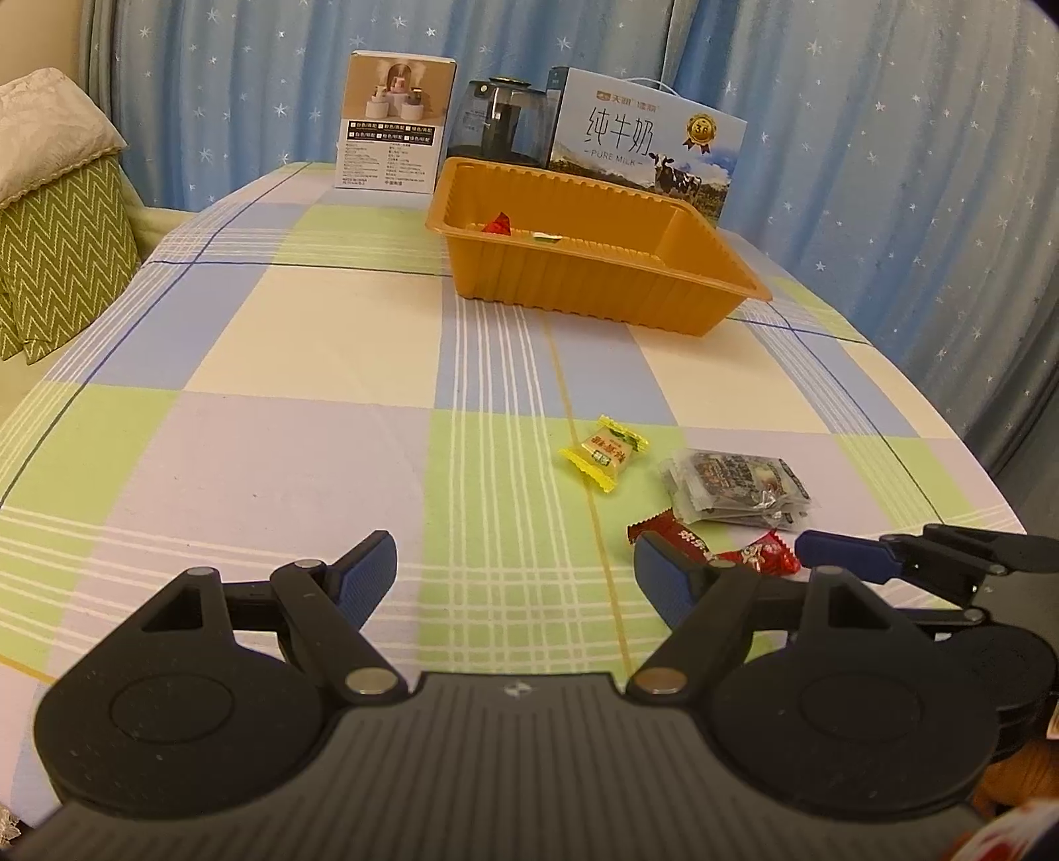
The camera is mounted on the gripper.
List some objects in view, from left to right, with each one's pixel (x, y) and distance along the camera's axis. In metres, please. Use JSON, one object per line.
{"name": "blue star curtain", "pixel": [211, 97], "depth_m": 0.831}
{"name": "white brown product box", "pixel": [395, 106], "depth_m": 0.516}
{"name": "glass kettle", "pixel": [502, 119], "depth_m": 0.558}
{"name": "orange plastic basket", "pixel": [523, 236], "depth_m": 0.489}
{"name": "yellow wrapped candy", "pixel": [602, 455], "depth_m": 0.244}
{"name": "white brown product box", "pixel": [633, 134], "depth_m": 0.575}
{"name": "red candy", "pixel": [665, 523], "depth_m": 0.213}
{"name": "clear plastic snack packet", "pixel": [733, 483], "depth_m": 0.229}
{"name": "red candy", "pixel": [768, 554], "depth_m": 0.202}
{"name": "clear plastic snack packet", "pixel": [789, 516], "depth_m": 0.232}

